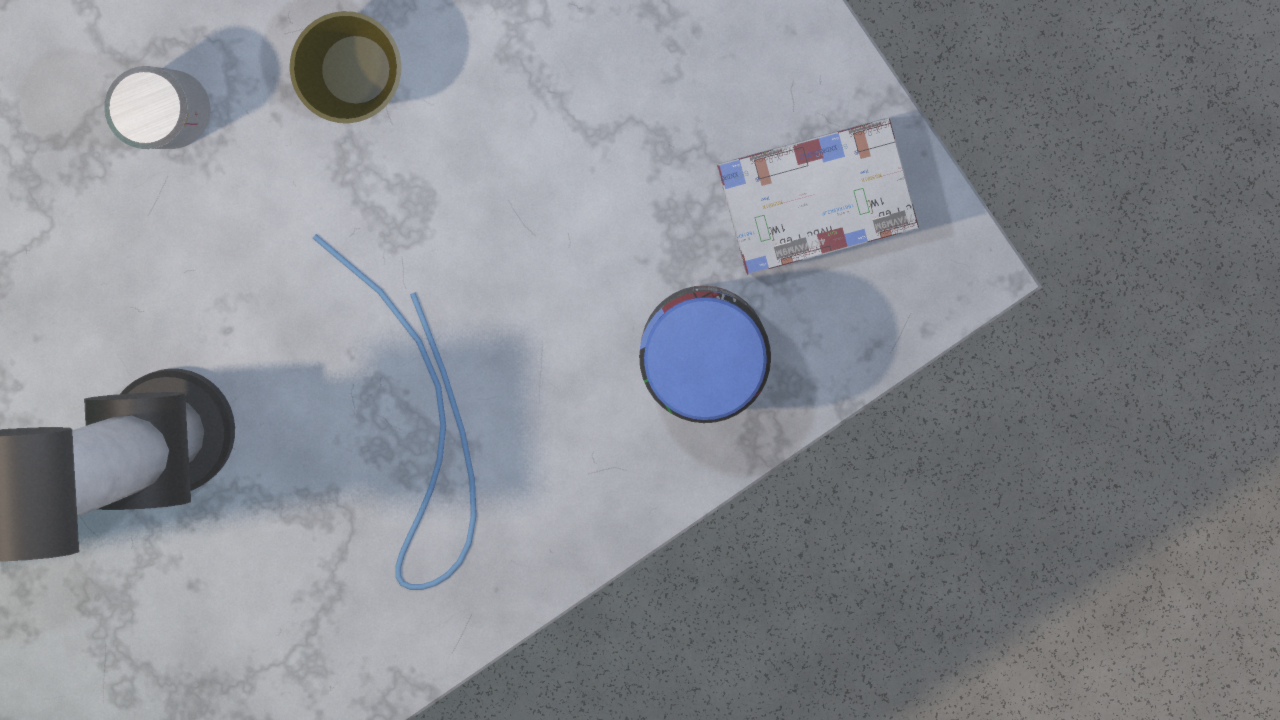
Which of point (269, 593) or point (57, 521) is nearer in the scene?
point (57, 521)

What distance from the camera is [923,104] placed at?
3.526m

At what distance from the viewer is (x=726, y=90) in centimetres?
261.7

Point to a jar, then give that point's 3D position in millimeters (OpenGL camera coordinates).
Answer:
[704,354], at (41, 4, -2491)

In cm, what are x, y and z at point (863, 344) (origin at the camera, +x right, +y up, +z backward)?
(15.1, 1.0, -262.6)

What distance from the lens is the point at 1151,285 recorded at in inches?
139.08

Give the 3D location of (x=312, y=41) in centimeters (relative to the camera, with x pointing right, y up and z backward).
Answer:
(-21.5, 20.9, -256.0)

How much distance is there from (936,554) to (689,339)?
110.0 cm

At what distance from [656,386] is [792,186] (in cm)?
16.9

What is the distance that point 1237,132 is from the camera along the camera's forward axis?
3.524 m

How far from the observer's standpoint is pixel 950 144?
352.7 cm

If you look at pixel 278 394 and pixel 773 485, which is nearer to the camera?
pixel 278 394

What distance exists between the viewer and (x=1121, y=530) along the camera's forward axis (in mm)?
3545

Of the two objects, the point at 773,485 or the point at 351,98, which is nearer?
the point at 351,98

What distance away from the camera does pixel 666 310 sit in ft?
8.224

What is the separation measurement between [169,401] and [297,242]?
22.9 centimetres

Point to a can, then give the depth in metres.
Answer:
(156, 108), 2.487 metres

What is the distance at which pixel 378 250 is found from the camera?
2625 mm

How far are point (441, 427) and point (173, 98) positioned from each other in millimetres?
303
